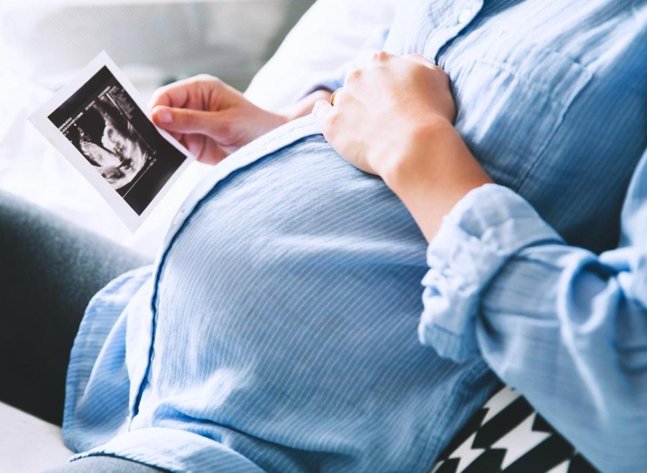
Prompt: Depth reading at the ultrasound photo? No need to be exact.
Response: 72 centimeters.

